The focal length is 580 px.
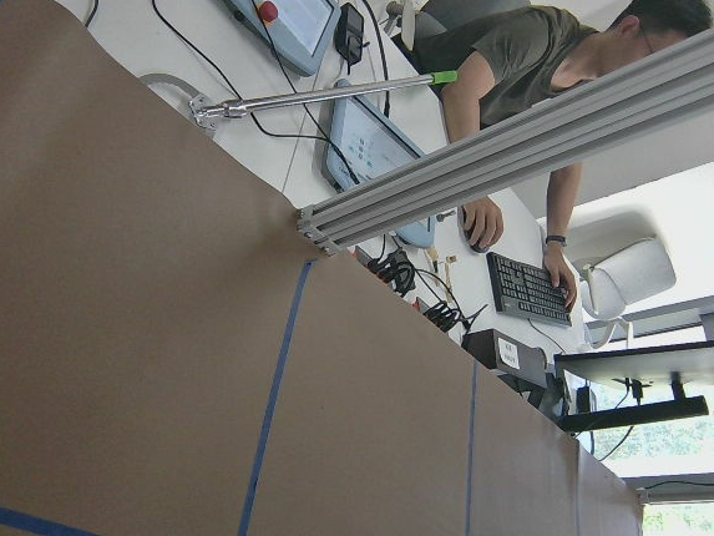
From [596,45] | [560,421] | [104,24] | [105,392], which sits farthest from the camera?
[596,45]

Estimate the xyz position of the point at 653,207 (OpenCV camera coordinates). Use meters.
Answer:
(1.206, -0.246, 2.353)

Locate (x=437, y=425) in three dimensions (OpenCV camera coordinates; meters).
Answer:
(0.115, 0.225, 0.830)

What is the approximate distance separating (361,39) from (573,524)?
3.315ft

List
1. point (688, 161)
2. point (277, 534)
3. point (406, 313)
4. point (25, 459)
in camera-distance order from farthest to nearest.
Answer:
point (688, 161) → point (406, 313) → point (277, 534) → point (25, 459)

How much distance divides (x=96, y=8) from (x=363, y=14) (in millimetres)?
626

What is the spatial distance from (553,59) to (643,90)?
1.120 m

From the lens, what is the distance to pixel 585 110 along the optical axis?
1.631 feet

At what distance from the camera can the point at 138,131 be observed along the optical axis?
1.842 ft

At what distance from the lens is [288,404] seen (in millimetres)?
619

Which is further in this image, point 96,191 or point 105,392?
point 96,191

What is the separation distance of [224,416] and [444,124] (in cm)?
100.2

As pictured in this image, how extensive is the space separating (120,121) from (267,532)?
1.365 feet

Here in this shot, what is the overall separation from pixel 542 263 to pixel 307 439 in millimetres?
1178

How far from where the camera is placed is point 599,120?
1.643 feet

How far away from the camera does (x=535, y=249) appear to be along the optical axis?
5.309 feet

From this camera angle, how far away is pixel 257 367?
601mm

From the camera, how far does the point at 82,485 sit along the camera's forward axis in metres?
0.437

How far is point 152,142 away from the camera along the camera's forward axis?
0.570 meters

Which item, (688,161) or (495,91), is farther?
(688,161)

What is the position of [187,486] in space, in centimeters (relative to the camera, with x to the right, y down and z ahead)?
(-14.7, 19.0, 50.5)

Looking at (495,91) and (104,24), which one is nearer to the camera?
(104,24)

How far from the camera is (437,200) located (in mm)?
619
